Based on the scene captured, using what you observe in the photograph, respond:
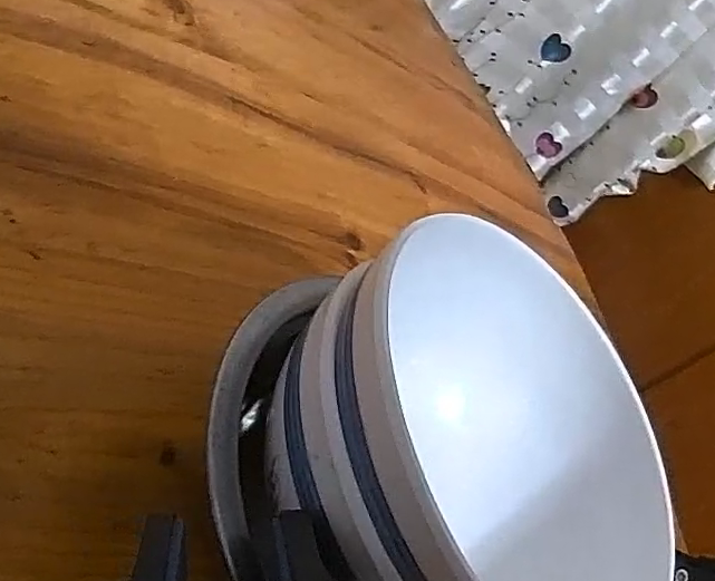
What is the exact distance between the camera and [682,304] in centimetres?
101.3

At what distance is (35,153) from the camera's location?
18.7 cm

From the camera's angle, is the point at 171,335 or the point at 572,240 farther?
the point at 572,240

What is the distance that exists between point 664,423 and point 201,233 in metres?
0.979

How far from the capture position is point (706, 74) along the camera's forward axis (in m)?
0.893

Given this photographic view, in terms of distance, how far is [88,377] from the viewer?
16.1cm

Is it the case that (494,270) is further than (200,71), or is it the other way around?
(200,71)

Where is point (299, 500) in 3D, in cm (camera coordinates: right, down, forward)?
(-1.0, 3.8, 12.1)

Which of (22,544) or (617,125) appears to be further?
(617,125)

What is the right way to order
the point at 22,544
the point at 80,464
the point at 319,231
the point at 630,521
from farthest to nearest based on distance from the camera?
the point at 319,231 → the point at 630,521 → the point at 80,464 → the point at 22,544

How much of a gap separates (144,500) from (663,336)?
40.56 inches

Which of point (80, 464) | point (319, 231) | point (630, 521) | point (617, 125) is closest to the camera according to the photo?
point (80, 464)

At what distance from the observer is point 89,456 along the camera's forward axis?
0.149 meters

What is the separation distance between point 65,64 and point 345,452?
0.592 ft

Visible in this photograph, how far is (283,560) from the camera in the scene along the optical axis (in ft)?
0.333

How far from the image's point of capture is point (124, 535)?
144mm

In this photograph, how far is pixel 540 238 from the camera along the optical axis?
0.459m

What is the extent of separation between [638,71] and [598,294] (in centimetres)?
37.2

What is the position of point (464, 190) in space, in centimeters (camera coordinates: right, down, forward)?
(6.5, -6.0, 40.5)

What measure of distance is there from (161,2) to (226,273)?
0.509 feet

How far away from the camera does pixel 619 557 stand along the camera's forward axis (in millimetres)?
159

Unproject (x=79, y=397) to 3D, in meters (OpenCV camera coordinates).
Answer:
(-0.067, 0.026, 0.156)

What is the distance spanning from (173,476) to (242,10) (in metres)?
0.267
